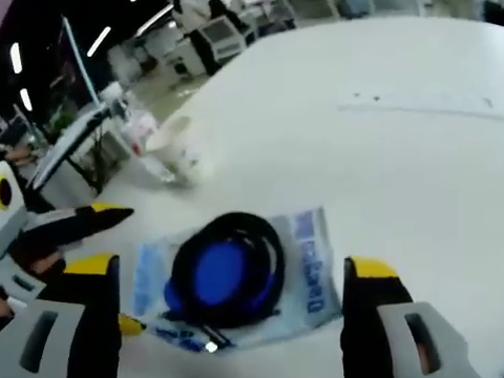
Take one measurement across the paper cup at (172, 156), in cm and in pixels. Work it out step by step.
True size ≈ 8.8 cm
Endpoints: (165, 124), (179, 182)
Size in the image = sqrt((179 - 165)^2 + (182 - 124)^2) = 60 px
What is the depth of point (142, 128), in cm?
29.9
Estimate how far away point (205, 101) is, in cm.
56.4
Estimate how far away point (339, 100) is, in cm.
30.3
